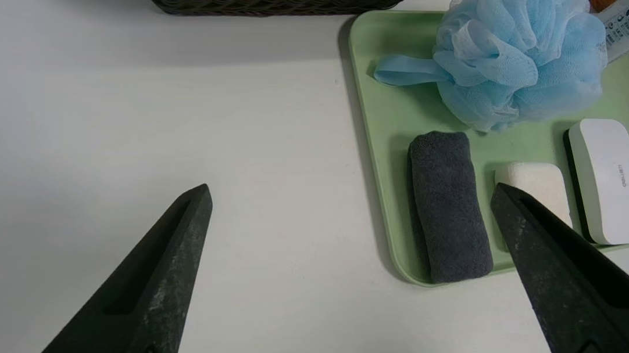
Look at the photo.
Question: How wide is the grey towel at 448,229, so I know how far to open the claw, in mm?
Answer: About 49 millimetres across.

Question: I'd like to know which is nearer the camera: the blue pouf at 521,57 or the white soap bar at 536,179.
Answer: The blue pouf is in front.

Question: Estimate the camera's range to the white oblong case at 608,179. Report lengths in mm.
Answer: I'd say 364 millimetres.

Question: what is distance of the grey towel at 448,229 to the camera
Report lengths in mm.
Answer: 303 millimetres.

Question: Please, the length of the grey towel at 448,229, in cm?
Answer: 12.5 centimetres.

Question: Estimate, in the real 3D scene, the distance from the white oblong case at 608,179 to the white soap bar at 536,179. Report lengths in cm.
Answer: I'd say 8.3 centimetres.

